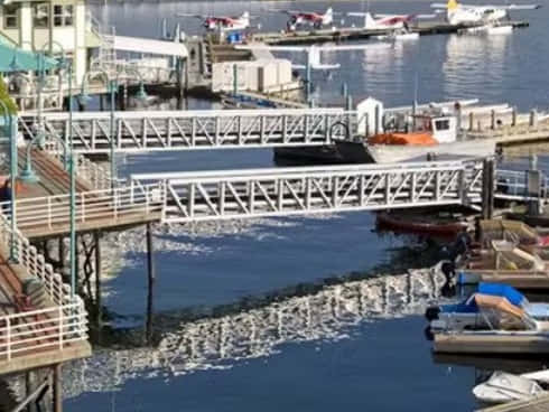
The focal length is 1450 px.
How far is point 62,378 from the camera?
40.2 m

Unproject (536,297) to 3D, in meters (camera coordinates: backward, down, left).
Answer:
(-49.02, 2.99, -8.55)

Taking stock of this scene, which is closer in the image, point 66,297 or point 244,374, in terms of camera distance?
point 66,297

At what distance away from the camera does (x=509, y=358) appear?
43254mm

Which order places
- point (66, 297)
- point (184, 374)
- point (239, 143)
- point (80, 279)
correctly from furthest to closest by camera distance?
point (239, 143), point (80, 279), point (184, 374), point (66, 297)

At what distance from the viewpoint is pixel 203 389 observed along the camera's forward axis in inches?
1583

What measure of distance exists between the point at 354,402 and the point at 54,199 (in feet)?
36.1

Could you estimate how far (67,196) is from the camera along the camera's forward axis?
44.6 m

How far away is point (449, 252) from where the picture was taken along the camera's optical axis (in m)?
57.6

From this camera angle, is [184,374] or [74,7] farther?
[74,7]

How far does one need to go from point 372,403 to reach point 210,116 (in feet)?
108

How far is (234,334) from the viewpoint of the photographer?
151ft

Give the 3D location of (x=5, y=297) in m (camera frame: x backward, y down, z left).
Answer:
(-34.07, 2.17, 6.37)

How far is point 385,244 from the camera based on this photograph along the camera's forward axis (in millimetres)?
59115

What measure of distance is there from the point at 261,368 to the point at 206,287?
31.9ft

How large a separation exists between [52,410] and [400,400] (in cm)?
967

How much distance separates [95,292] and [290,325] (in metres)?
6.95

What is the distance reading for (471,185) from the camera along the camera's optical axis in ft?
196

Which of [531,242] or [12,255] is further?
[531,242]

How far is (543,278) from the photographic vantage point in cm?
4916

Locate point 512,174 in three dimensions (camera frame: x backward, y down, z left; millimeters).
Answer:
(-65076, -1419, -10373)

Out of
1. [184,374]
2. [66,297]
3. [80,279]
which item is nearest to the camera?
[66,297]

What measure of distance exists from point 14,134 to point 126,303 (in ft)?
35.9
